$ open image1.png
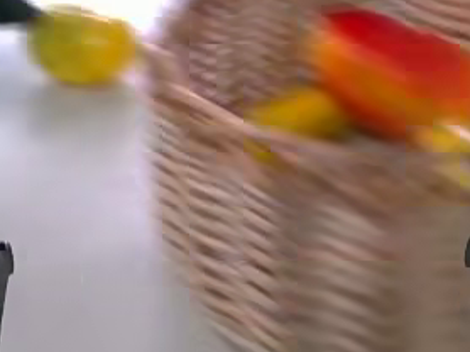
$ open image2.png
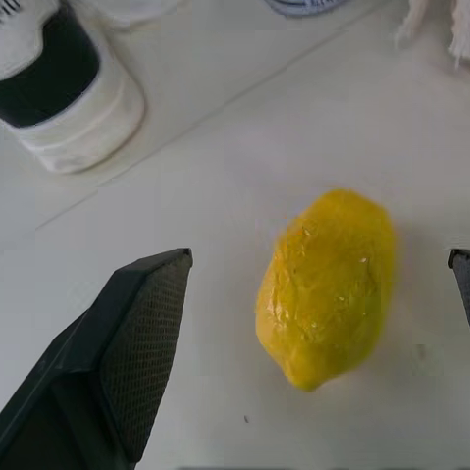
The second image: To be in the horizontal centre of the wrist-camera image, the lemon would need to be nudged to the left.
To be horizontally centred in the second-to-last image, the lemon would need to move right.
